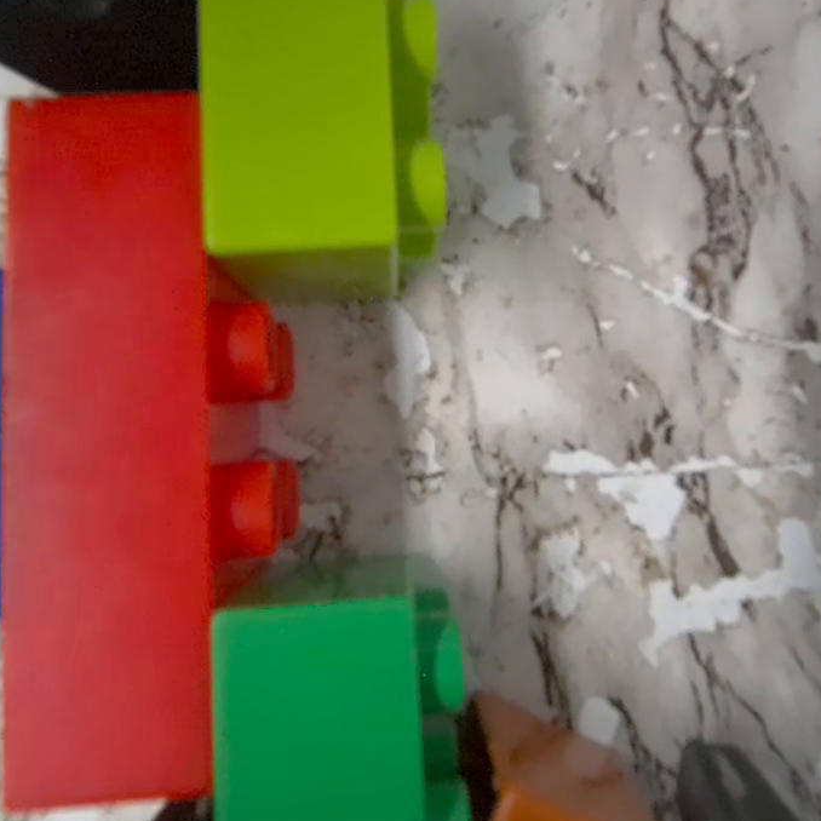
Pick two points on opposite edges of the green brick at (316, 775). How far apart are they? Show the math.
Real span ≈ 2.5 cm
Endpoints: (214, 781), (457, 767)
Apparent span = √((457 − 214)² + (781 − 767)²) = 243 px
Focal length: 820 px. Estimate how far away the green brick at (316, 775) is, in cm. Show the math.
Depth = focal length × real span ÷ apparent span = 820 × 2.5 ÷ 243 = 8.4 cm
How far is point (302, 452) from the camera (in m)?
0.11
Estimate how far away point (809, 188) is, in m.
0.12
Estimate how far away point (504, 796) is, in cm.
7.7
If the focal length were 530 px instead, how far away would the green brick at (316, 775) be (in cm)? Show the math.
Depth = focal length × real span ÷ apparent span = 530 × 2.5 ÷ 243 = 5.5 cm
